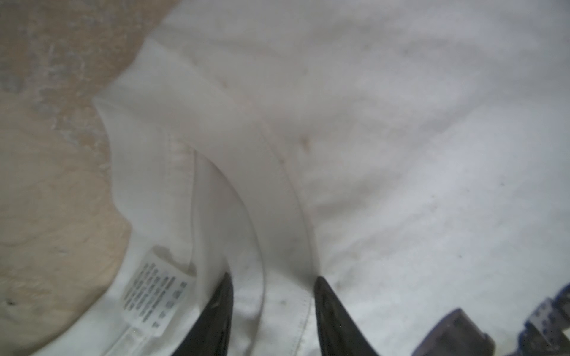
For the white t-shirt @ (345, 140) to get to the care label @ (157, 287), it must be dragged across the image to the left.
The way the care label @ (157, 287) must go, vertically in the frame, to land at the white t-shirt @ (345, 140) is up.
